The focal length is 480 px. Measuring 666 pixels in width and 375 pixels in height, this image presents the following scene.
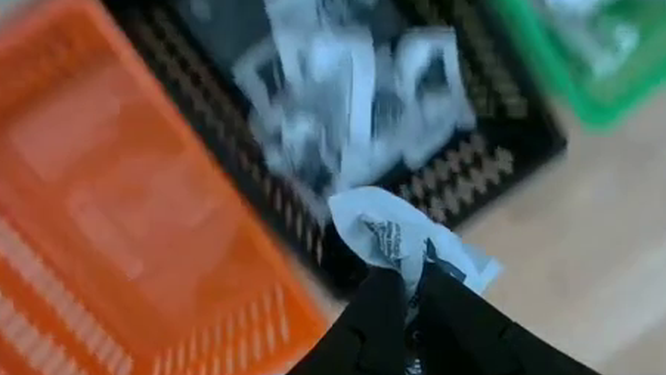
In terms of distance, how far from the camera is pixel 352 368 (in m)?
0.060

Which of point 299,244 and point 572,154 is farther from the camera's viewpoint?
point 572,154

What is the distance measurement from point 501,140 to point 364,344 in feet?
0.521

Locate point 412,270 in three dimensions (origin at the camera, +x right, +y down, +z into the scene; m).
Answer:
(0.017, 0.017, 0.098)

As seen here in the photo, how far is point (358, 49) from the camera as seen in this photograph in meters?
0.167

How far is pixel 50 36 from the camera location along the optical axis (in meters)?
0.162

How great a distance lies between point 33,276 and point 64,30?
110 mm

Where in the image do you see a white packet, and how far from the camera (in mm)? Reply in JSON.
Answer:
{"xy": [399, 238], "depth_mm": 105}

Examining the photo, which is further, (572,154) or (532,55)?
(572,154)

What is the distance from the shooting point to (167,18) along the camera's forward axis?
0.195 metres

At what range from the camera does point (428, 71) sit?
204 millimetres

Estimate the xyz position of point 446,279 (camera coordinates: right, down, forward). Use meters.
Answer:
(0.022, 0.018, 0.092)

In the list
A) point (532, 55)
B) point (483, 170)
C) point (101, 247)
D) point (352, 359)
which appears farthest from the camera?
point (101, 247)

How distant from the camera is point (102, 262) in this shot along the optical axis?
0.748 ft

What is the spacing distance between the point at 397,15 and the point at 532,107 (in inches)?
2.87

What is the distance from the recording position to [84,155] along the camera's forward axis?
215 millimetres

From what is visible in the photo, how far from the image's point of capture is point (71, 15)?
0.156 metres

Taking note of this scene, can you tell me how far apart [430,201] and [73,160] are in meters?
0.156
